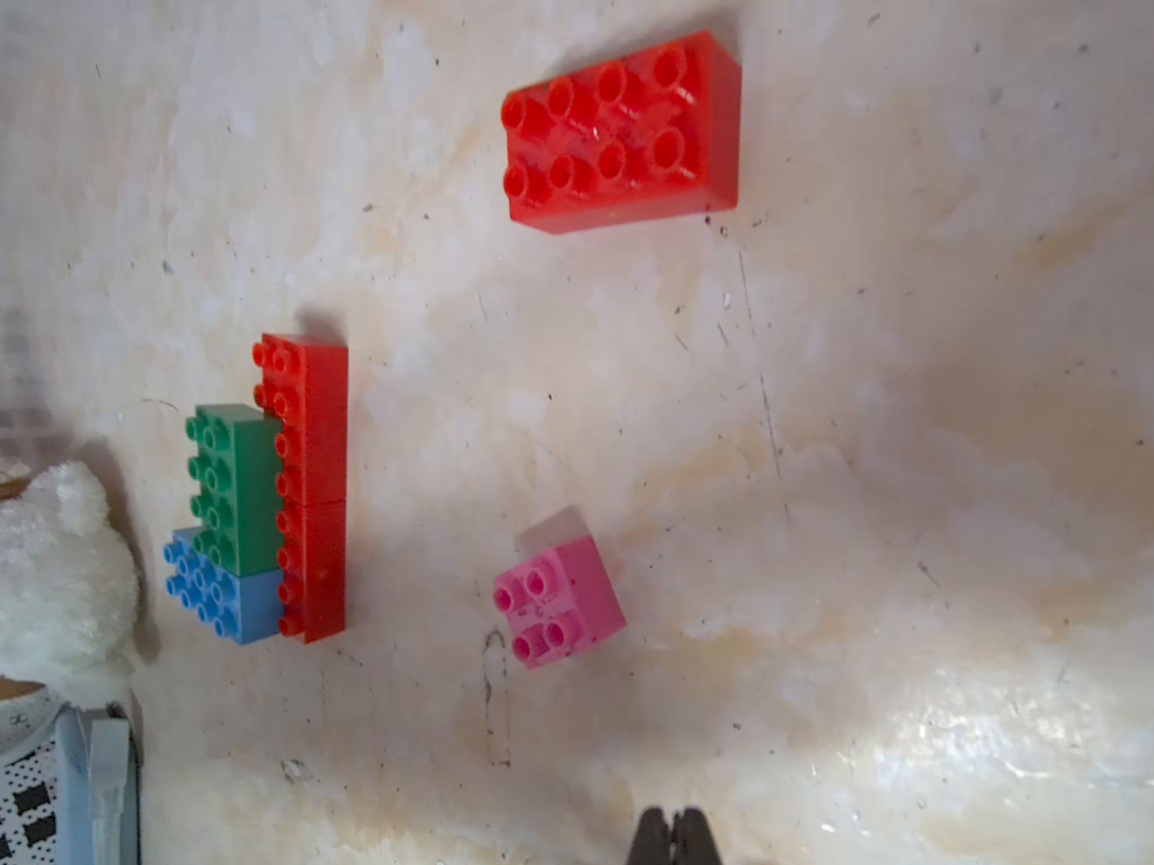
Prompt: Is it accurate to tell a viewer of this photo that the pink square sits on the left side of the blue brick near (237, 606)?
Response: No.

Prompt: If a sheet slid horizontally across the camera's lens and covered the pink square before the blue brick near (237, 606), which side did it come in from, right or left?
Response: Right.

Prompt: In a list sorted by increasing x-coordinate, would an object exactly at the image centre come after or before the green brick near (237, 461)?
Response: After.

Prompt: If the photo were rotated 90 degrees counterclockwise, would the green brick near (237, 461) appear below or above the white teddy bear?
Response: Above.

Prompt: Does the right side of the frame lie nearer to the white teddy bear than the left side does?
Response: No.

Prompt: If an editor dragged the two together until they overlapped, respecting occlusion by depth, which of the pink square or the white teddy bear would get covered?
Response: The white teddy bear.

